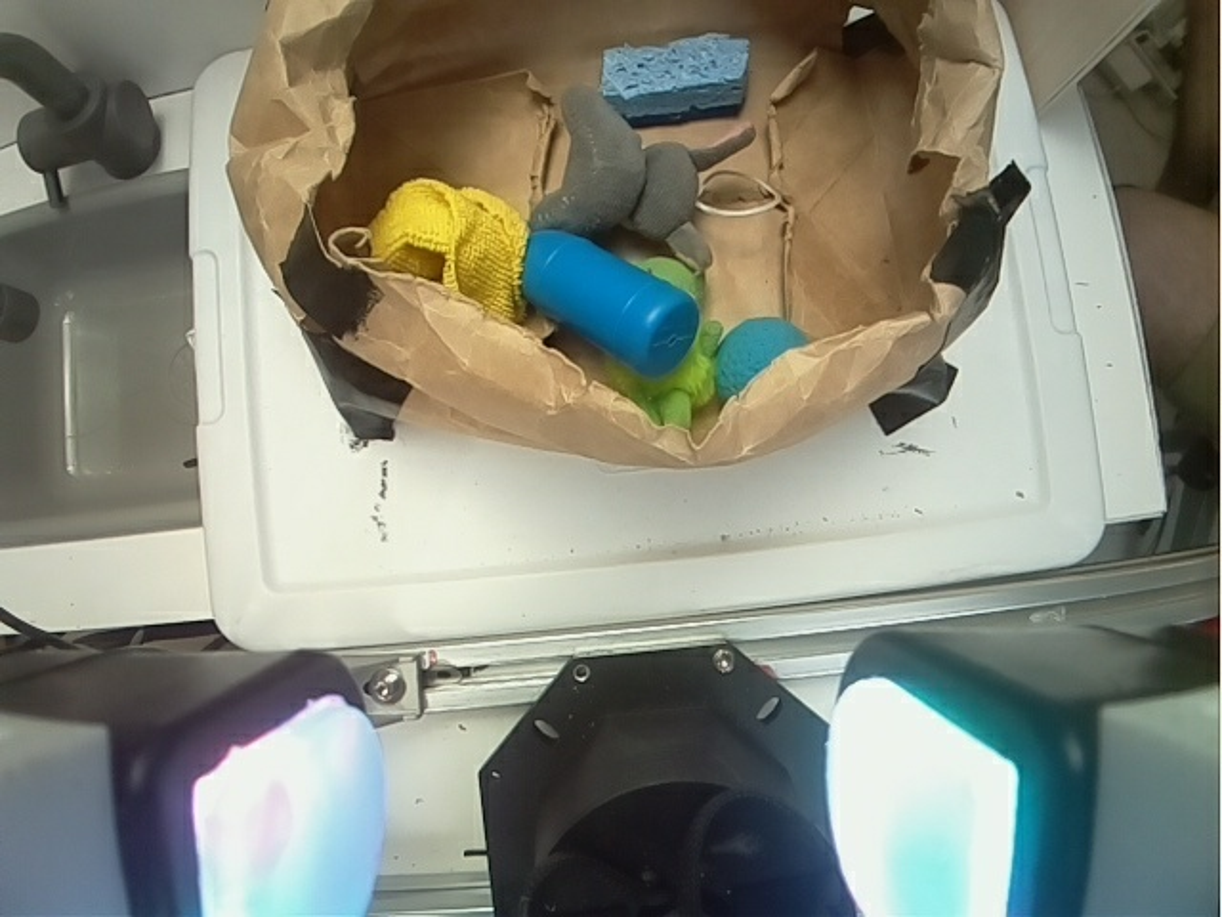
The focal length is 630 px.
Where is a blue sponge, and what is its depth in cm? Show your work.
Location: (674, 75)
Opposite edges: (672, 43), (683, 123)
Span in the image = √((683 − 672)² + (123 − 43)²) = 81 px
True span ≈ 3.3 cm
Distance = focal length × true span ÷ span in the image = 630 × 3.3 ÷ 81 = 25.7 cm
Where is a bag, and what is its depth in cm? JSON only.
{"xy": [573, 409], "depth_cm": 15.5}
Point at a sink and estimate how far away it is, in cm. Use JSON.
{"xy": [96, 383], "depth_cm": 33.1}
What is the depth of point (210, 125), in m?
0.299
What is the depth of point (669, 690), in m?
0.258
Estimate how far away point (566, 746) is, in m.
0.249
